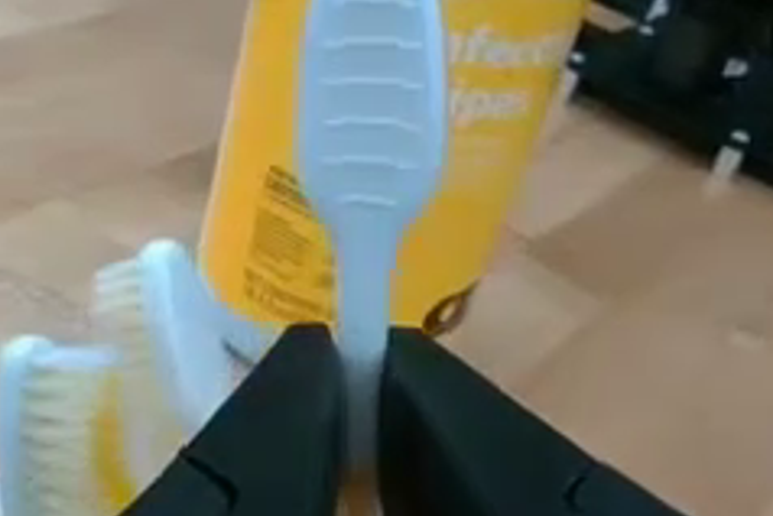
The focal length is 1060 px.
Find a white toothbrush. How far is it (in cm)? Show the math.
Pixel: (375, 69)
Edge pixels: (303, 178), (440, 178)
Apparent size = 440 - 303 = 137 px
Actual size ≈ 1.3 cm
Distance from the camera = focal length · actual size / apparent size = 1060 · 1.3 / 137 = 10.1 cm
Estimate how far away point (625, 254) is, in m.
0.51
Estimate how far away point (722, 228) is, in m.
0.55
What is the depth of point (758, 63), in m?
0.64
